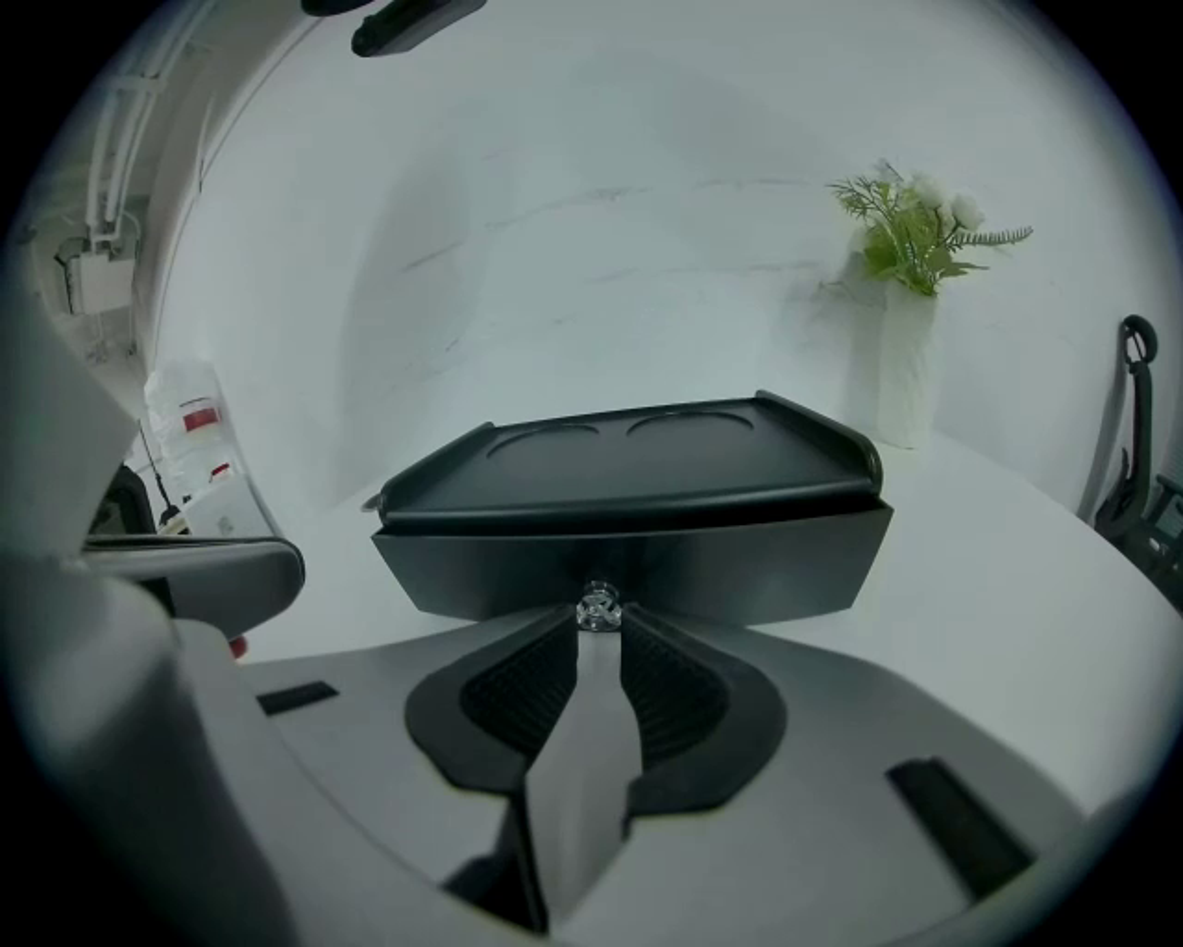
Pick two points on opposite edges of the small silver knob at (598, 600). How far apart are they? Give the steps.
Actual span ≈ 1.8 cm
Endpoints: (598, 581), (598, 631)
Apparent span = 631 − 581 = 50 px
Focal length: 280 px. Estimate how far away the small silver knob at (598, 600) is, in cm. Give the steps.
Distance from the camera = focal length × actual span / apparent span = 280 × 1.8 / 50 = 10.1 cm
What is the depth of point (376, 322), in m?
0.33
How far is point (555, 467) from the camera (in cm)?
13.7
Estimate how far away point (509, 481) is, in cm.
13.0
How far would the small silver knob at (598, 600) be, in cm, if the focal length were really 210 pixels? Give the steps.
Distance from the camera = focal length × actual span / apparent span = 210 × 1.8 / 50 = 7.6 cm
